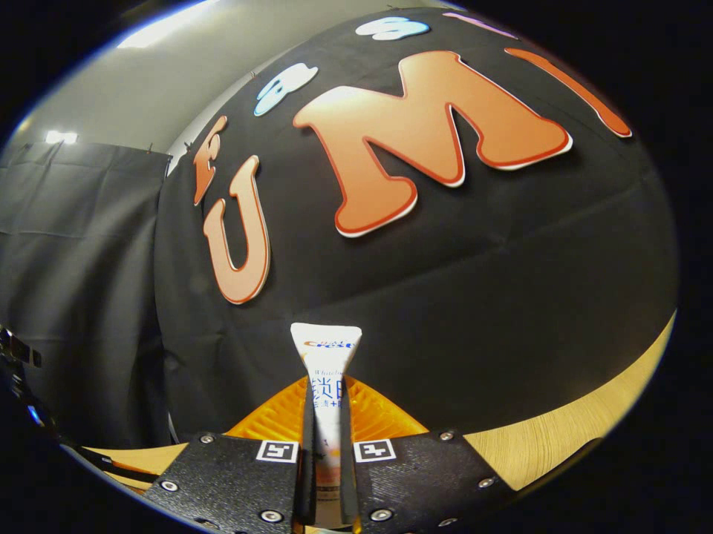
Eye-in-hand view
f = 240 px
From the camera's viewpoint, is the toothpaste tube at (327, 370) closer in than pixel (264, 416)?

no

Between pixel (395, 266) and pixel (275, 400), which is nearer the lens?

pixel (275, 400)

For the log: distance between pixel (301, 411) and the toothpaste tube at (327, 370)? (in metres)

0.040

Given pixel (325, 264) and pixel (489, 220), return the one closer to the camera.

pixel (489, 220)

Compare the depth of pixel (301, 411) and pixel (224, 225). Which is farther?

pixel (224, 225)

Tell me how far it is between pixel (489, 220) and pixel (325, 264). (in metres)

0.219

